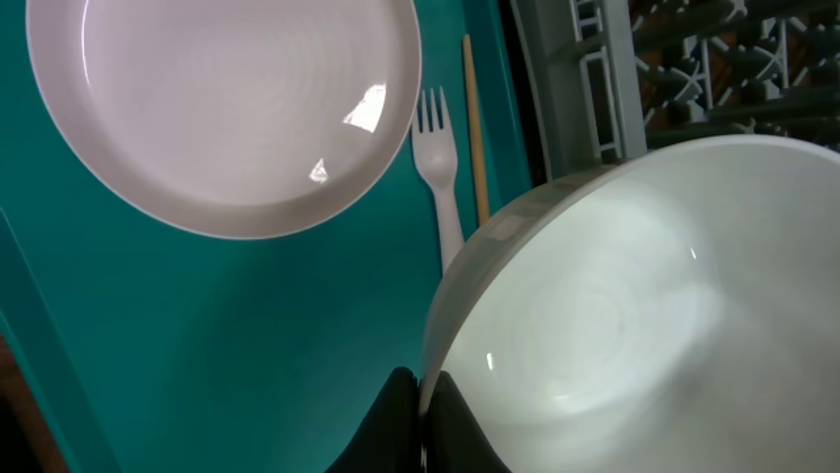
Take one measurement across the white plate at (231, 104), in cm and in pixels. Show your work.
Actual size: about 17.4 cm
Edge pixels: (53, 119), (410, 119)
Size in the image = 410 - 53 = 357 px
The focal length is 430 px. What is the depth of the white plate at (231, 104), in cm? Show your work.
Depth = focal length * actual size / size in the image = 430 * 17.4 / 357 = 21.0 cm
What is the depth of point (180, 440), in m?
0.27
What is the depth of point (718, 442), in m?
0.13
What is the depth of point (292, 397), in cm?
27.1
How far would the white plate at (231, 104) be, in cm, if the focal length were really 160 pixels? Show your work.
Depth = focal length * actual size / size in the image = 160 * 17.4 / 357 = 7.8 cm
